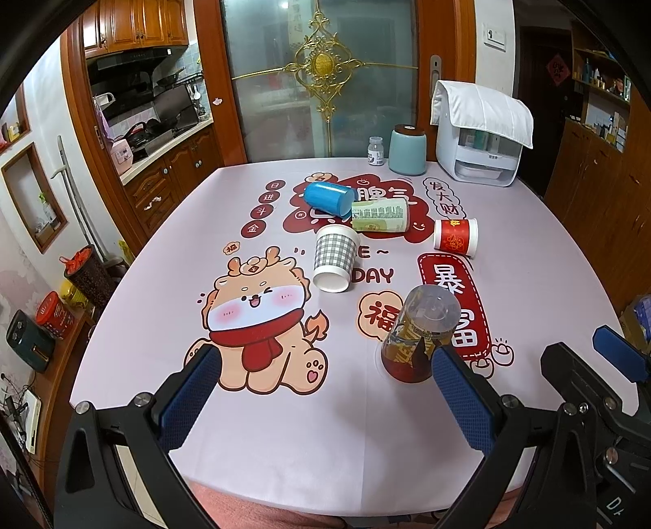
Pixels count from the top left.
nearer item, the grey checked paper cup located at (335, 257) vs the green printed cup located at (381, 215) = grey checked paper cup
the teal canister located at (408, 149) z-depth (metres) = 0.597
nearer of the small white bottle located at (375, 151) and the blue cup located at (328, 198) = blue cup
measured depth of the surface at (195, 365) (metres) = 0.089
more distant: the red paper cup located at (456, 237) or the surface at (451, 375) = red paper cup located at (456, 237)
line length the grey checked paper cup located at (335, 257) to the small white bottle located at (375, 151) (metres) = 0.492
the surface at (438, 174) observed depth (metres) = 0.660
